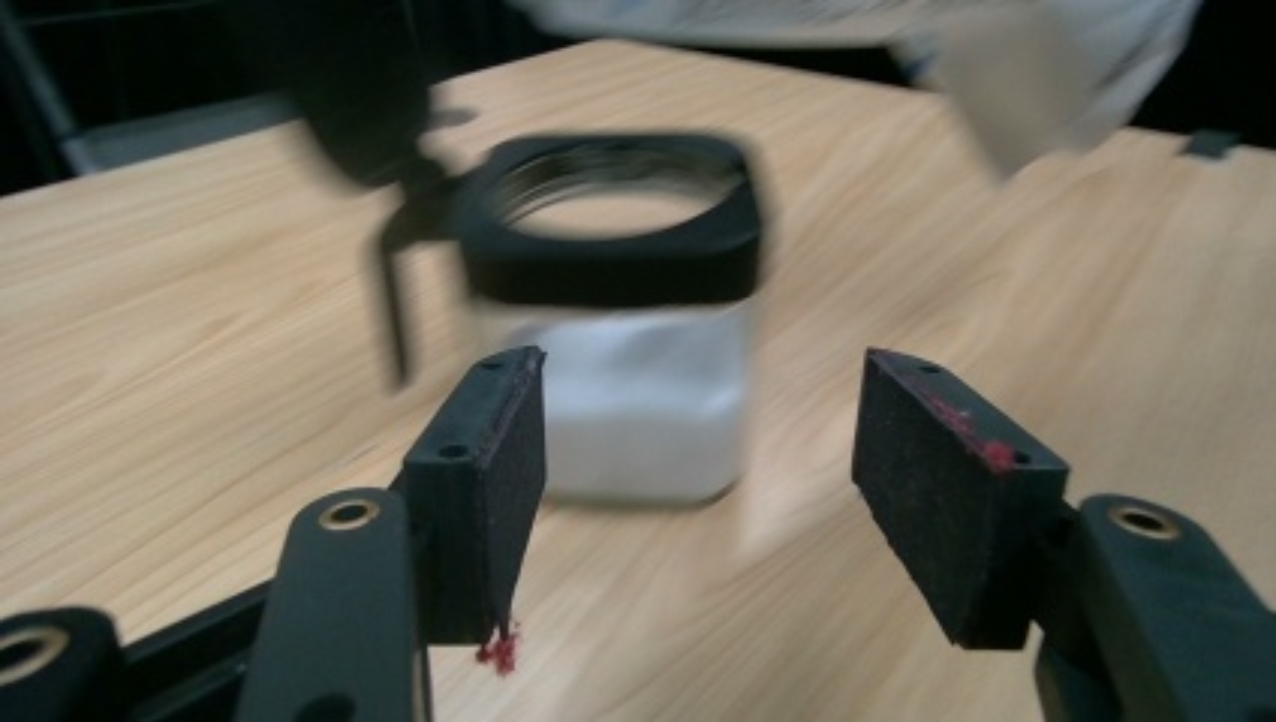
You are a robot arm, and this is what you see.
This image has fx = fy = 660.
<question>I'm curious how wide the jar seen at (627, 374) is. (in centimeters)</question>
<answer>I'd estimate 6.4 cm.</answer>
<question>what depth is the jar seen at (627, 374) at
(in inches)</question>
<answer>Looks like 6.2 in.</answer>
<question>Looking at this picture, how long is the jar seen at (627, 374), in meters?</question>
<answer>Roughly 0.102 m at its longest.</answer>
